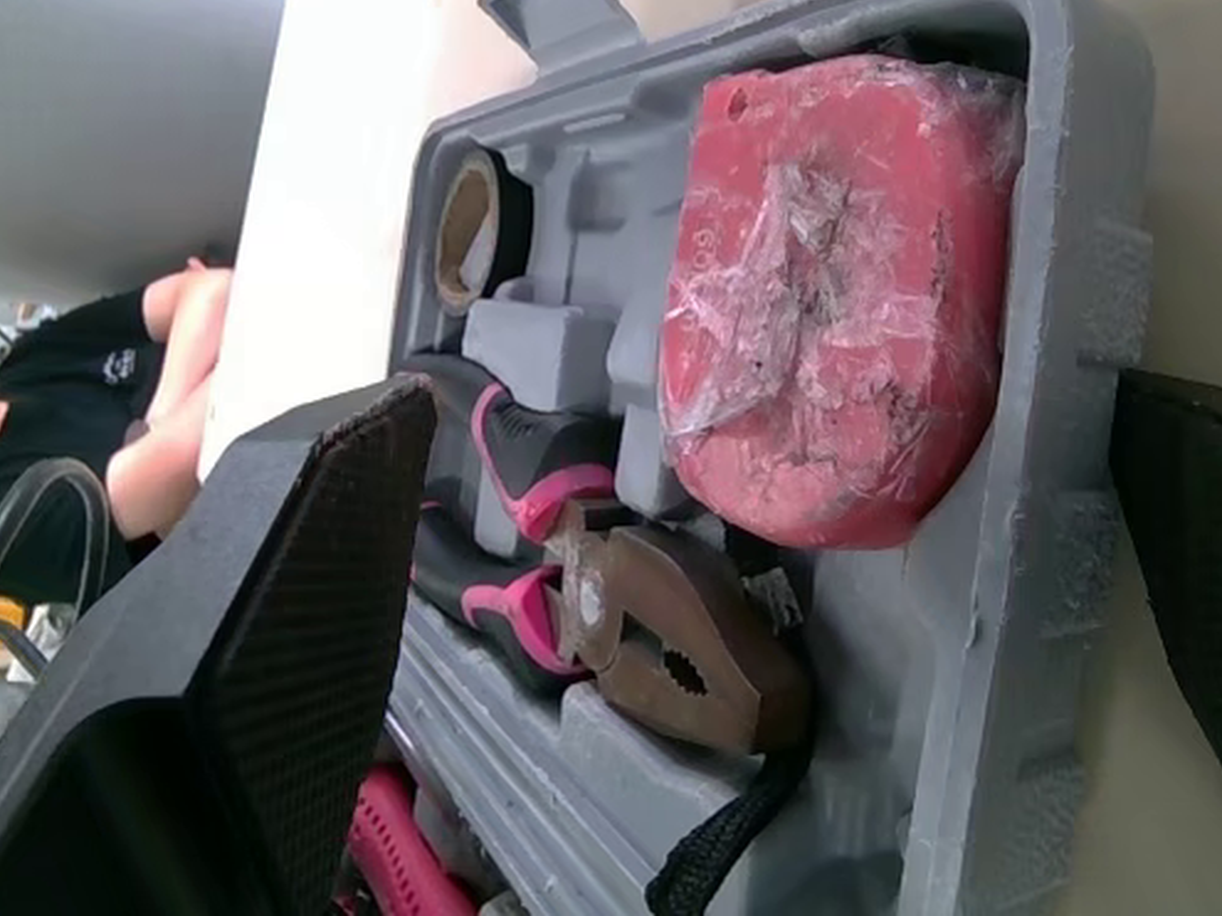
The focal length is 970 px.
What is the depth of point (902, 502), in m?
0.094
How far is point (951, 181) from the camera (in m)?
0.090
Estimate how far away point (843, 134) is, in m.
0.103
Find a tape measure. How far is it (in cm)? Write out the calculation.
Location: (840, 297)
Endpoints: (809, 546), (860, 55)
Apparent span = sqrt((860 - 809)**2 + (546 - 55)**2) = 494 px
Physical span ~ 5.2 cm
Distance = focal length * physical span / apparent span = 970 * 5.2 / 494 = 10.2 cm
